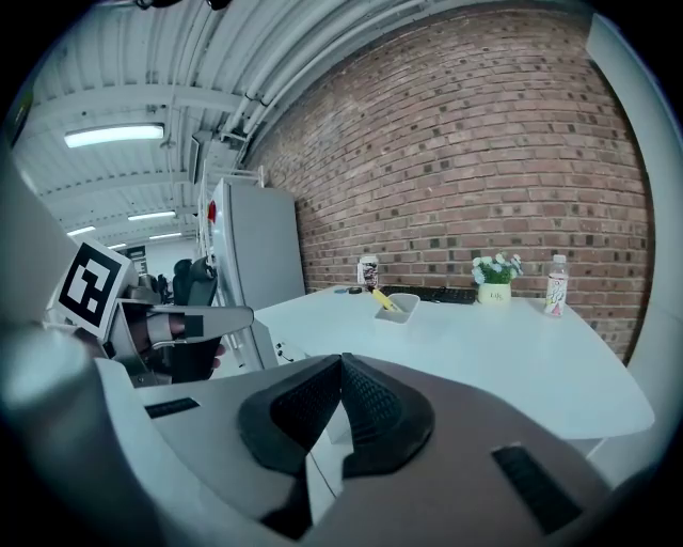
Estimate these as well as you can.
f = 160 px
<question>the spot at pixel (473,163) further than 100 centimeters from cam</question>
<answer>No.</answer>
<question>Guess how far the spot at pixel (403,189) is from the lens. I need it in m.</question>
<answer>0.699 meters.</answer>
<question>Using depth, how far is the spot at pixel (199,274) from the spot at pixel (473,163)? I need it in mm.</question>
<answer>1626 millimeters.</answer>
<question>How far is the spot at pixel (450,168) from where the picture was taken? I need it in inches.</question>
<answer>21.3 inches.</answer>
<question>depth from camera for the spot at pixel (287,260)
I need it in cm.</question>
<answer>114.2 centimeters.</answer>
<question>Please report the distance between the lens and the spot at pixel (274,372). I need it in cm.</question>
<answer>7.6 centimeters.</answer>
